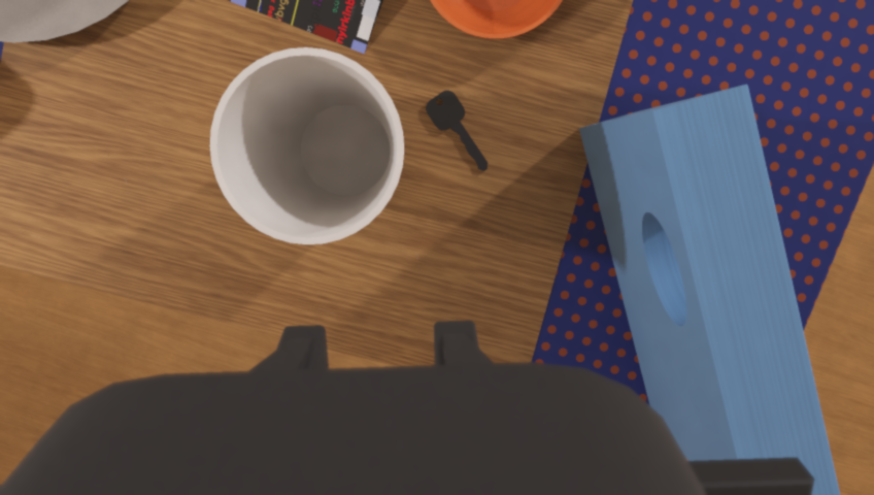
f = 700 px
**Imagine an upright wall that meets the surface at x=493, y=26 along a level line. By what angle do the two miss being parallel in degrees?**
46°.

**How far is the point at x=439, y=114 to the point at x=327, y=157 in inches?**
2.7 inches.

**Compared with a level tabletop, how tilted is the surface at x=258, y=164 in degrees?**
84°.

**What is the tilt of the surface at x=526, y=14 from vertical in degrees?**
49°.

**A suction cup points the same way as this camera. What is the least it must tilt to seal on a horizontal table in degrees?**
7°.

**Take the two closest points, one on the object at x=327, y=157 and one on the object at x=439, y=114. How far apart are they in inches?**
0.9 inches.

